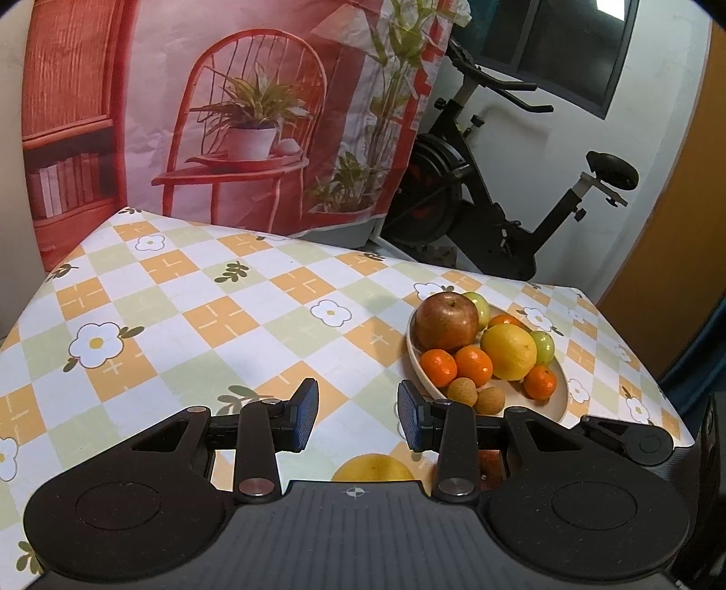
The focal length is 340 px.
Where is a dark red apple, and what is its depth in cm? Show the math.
Location: (447, 320)
Opposite edges: (414, 321), (478, 321)
Apparent size = 478 − 414 = 64 px
True size ≈ 6.3 cm
Depth = focal length × true size / apparent size = 340 × 6.3 / 64 = 33.5 cm
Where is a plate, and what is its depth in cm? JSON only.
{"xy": [553, 408], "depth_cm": 30.3}
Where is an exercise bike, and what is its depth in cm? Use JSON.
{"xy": [429, 208], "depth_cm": 135.7}
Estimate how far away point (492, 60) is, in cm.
125.9
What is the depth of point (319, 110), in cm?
81.5
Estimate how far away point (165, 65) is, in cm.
44.4
